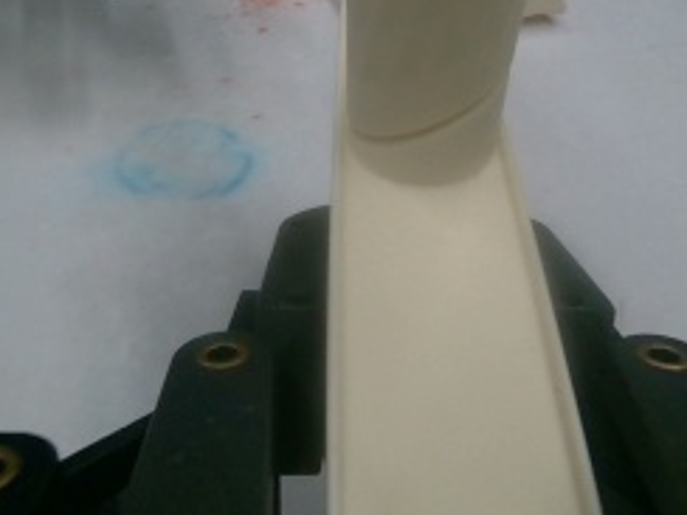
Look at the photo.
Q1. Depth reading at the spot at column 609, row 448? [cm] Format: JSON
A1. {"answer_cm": 7.0}

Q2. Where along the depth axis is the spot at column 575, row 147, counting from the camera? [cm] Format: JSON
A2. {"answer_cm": 24.3}

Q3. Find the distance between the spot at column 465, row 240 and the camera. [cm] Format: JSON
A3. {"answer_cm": 8.8}

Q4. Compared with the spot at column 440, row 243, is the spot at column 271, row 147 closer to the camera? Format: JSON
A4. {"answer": false}

